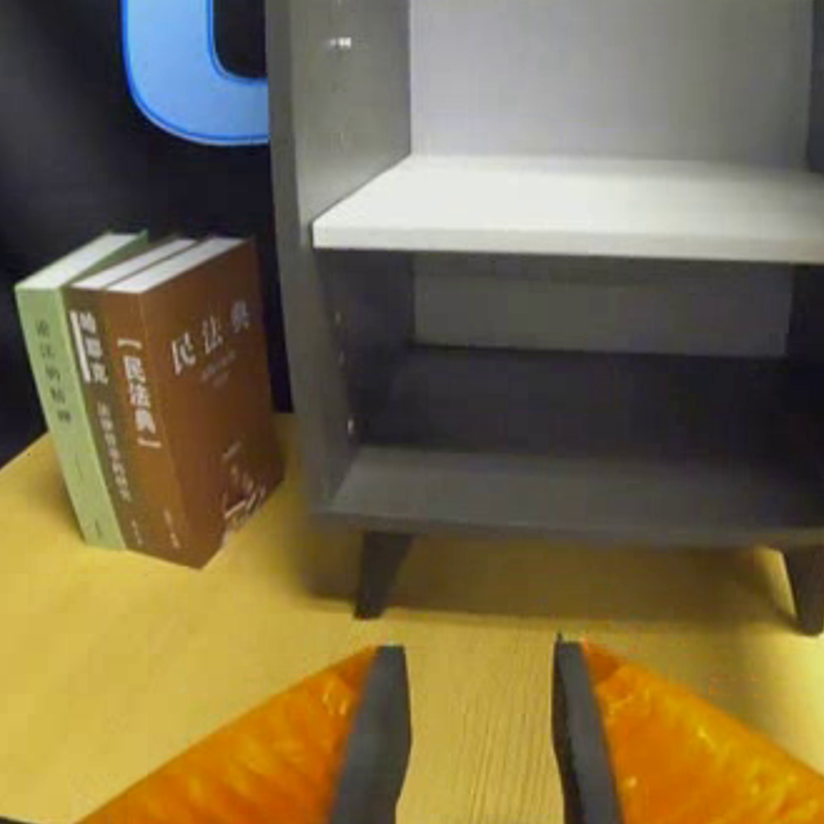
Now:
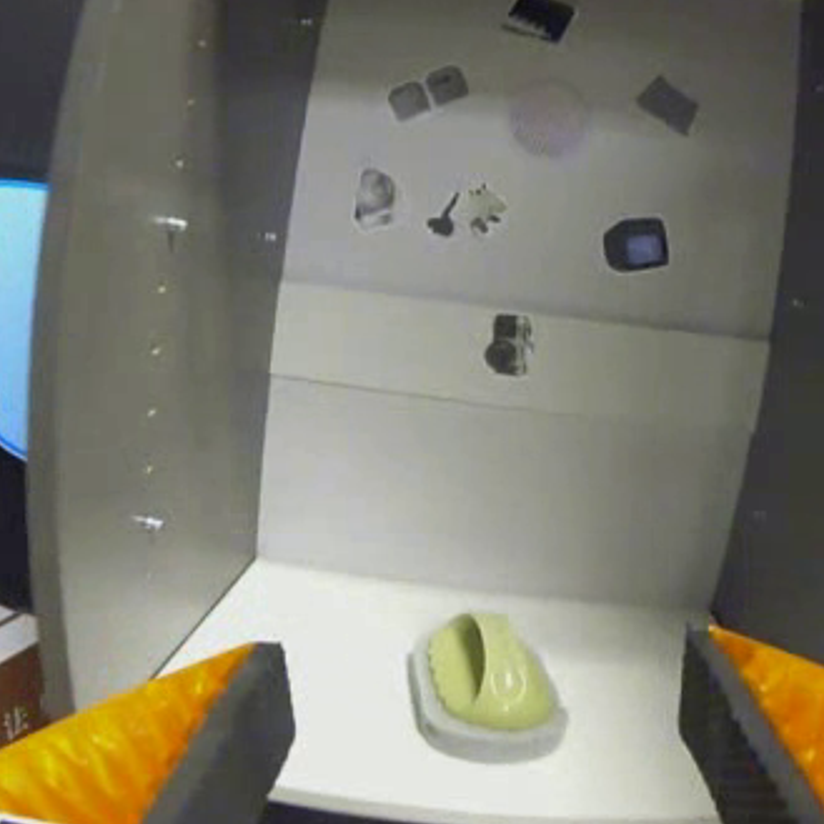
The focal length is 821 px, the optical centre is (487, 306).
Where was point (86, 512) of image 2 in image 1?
[305, 19]
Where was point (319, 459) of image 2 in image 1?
[461, 62]
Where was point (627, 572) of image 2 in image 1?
[729, 127]
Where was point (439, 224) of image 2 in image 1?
out of view
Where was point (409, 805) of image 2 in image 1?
[573, 226]
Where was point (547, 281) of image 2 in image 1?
out of view
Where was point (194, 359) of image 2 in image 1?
out of view
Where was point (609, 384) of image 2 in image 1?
out of view
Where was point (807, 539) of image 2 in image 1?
out of view
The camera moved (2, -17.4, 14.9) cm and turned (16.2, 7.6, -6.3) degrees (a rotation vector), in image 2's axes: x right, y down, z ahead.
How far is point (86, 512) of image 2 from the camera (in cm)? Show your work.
In image 1: (305, 19)
Lens distortion: too large to triangulate
Depth by eye ≈ 30.7 cm
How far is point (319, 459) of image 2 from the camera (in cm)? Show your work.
In image 1: (461, 62)
Lens distortion: too large to triangulate
Depth by eye ≈ 56.6 cm
